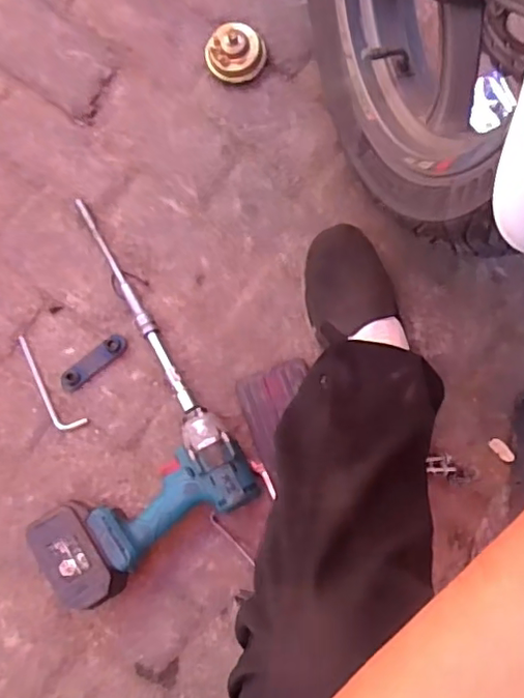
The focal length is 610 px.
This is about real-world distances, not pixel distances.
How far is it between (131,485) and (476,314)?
1.616 feet

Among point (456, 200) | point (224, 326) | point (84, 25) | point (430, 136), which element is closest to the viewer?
point (456, 200)

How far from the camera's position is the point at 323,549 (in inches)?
12.87

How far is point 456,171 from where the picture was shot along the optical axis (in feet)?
1.912

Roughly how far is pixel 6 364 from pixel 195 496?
1.025 ft

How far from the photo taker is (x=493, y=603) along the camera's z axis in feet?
0.722

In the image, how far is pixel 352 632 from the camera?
27.2 centimetres

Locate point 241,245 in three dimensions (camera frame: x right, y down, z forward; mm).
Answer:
(-25, -127, 820)

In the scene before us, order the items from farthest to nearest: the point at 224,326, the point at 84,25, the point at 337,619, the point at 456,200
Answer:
1. the point at 84,25
2. the point at 224,326
3. the point at 456,200
4. the point at 337,619

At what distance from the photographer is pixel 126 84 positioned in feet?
2.902

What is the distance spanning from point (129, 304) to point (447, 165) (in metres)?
0.409

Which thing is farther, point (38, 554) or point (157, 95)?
point (157, 95)

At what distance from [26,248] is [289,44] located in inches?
17.04

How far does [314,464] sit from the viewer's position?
0.444 meters

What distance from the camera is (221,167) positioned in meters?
0.846

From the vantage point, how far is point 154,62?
0.885 meters

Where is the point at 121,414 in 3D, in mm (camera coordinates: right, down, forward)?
(-180, 88, 788)

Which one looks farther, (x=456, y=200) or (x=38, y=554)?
(x=38, y=554)

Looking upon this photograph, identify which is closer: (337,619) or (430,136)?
(337,619)

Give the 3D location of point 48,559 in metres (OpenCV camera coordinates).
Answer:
(-0.245, 0.242, 0.677)

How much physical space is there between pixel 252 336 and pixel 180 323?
93 millimetres

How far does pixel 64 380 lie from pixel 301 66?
1.670ft

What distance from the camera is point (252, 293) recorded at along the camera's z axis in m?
0.810
